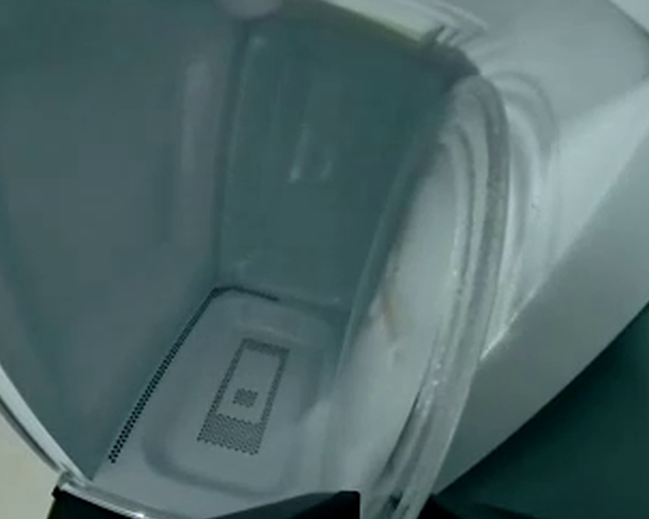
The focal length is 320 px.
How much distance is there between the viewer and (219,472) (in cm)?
21.3

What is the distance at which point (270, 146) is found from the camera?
0.993 ft

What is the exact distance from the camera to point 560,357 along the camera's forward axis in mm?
61

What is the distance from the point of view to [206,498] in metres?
0.188

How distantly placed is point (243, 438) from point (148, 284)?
15.3 cm

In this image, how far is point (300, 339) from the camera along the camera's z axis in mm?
349

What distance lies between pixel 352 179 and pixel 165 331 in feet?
0.728

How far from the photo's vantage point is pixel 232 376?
0.988 feet

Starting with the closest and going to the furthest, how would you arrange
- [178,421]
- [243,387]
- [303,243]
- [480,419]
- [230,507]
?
[480,419] < [230,507] < [178,421] < [243,387] < [303,243]

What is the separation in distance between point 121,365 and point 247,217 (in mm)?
182

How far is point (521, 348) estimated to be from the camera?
0.066 m

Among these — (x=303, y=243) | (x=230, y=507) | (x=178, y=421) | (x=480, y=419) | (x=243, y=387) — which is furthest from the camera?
(x=303, y=243)

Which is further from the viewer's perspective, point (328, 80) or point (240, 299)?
point (240, 299)

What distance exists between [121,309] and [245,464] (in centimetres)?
15.5

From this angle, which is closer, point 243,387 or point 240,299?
point 243,387

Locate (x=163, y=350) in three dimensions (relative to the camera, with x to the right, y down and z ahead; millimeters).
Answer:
(-153, 79, 288)

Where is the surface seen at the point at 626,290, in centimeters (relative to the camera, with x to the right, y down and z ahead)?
(6.2, 0.3, 5.0)

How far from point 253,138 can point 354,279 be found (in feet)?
0.570

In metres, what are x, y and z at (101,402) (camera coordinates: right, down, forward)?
(-0.171, 0.095, 0.209)

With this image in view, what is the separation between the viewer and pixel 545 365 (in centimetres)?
6.4

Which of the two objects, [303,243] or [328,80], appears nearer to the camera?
[328,80]

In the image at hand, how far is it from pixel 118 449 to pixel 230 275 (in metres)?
0.218

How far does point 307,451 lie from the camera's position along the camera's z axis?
23.5 cm
